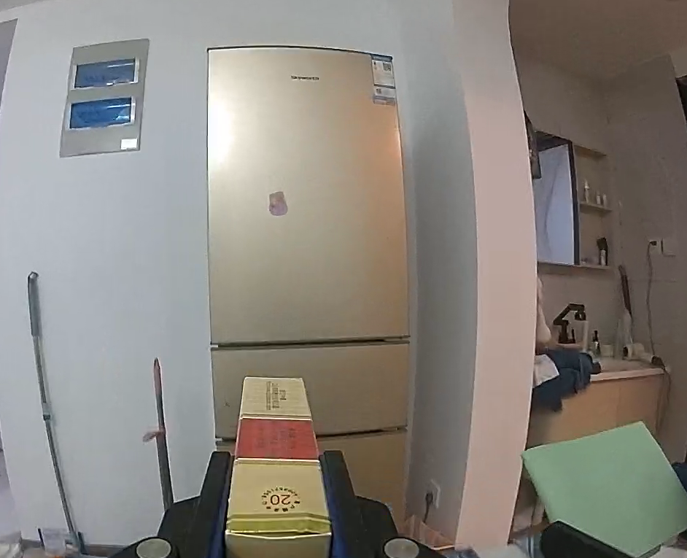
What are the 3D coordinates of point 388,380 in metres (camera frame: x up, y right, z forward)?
(-0.263, 0.121, 1.155)

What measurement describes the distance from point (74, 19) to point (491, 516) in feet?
8.322

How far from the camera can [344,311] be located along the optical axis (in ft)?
3.719

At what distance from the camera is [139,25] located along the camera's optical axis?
1499 mm

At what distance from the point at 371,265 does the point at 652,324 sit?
1570mm

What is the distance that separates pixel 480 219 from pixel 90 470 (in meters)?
1.655

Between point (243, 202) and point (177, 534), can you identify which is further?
point (243, 202)

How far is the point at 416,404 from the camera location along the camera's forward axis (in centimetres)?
170.3

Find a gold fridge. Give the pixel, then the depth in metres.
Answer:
(305, 263), 1.114 metres

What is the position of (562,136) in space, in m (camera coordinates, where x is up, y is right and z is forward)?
(0.720, 1.081, 1.934)

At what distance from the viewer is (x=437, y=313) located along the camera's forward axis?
1573 millimetres

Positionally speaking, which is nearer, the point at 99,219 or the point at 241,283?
the point at 241,283

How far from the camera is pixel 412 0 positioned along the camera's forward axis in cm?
161.6

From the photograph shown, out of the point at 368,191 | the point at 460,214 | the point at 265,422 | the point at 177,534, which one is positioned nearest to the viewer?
the point at 177,534

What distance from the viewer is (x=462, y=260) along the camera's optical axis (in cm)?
140.7

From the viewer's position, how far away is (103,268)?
144.7cm

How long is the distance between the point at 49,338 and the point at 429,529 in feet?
5.149

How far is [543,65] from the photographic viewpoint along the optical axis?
6.388 ft
